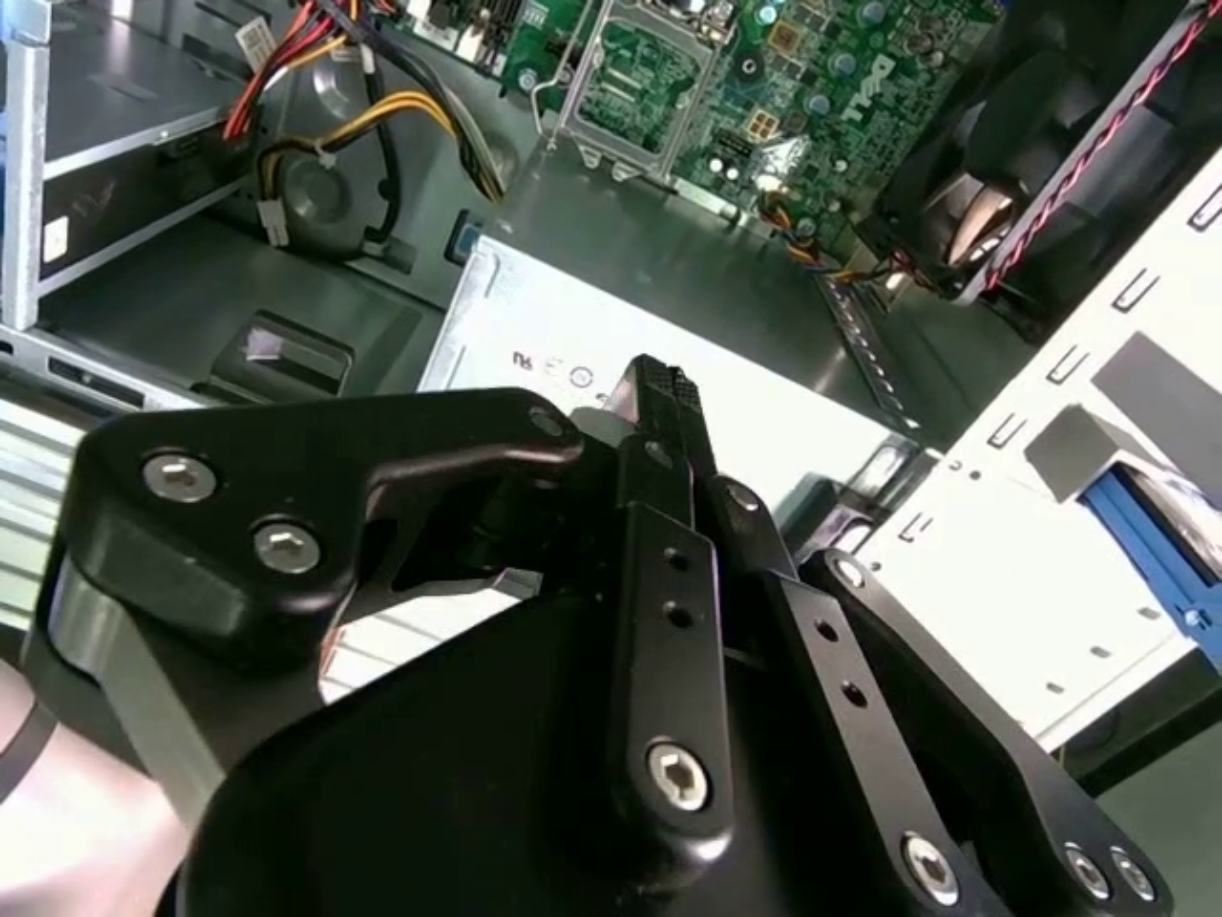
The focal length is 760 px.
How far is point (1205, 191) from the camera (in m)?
0.165
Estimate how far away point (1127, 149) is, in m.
0.173
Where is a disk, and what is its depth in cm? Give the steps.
Pixel: (1165, 554)
Opposite edges: (1148, 583), (1194, 547)
Apparent size = √((1194 − 1148)² + (583 − 547)²) = 58 px
Actual size ≈ 2.3 cm
Distance from the camera = focal length × actual size ÷ apparent size = 760 × 2.3 ÷ 58 = 30.1 cm
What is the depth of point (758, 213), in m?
0.323
